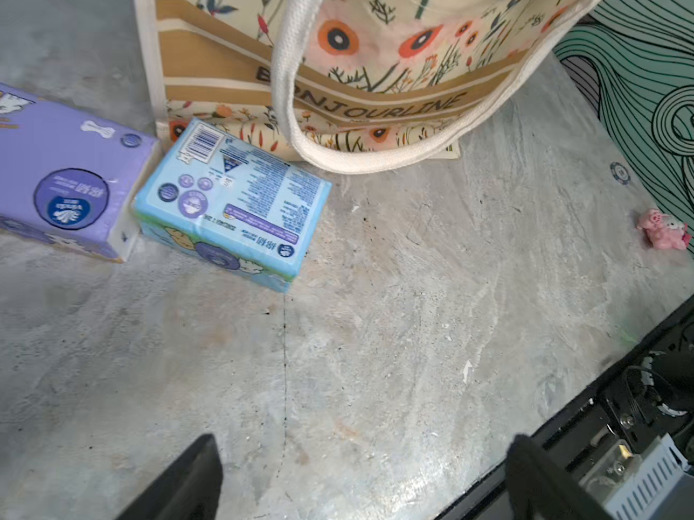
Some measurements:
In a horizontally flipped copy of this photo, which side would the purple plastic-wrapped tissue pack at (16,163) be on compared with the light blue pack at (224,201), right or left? right
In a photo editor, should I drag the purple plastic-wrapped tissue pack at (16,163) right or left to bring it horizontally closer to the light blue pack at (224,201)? right
